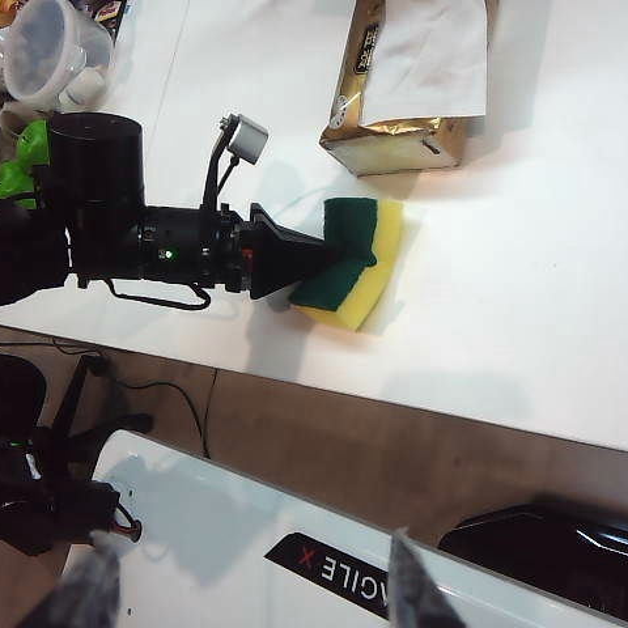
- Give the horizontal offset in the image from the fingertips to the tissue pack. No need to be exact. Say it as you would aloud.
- right by six centimetres
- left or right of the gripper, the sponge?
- right
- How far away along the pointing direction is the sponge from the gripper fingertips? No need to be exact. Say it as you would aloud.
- thirty-two centimetres
